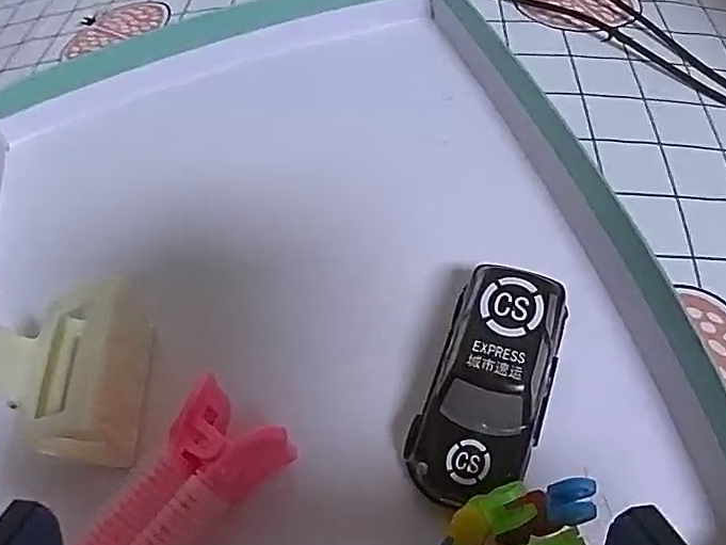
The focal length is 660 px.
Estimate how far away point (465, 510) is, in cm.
14.7
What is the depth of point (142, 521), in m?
0.17
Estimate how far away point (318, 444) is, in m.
0.19
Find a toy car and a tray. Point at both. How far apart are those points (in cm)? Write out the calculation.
Toy car: at (472, 436), depth: about 16.4 cm
Tray: at (301, 172), depth: about 25.1 cm
Gap in the image plane: about 9.8 cm
Depth gap = 25.1 - 16.4 = 8.7 cm
Total distance = sqrt(gap in the image plane^2 + depth gap^2) = sqrt(9.8^2 + 8.7^2) = 13.1 cm
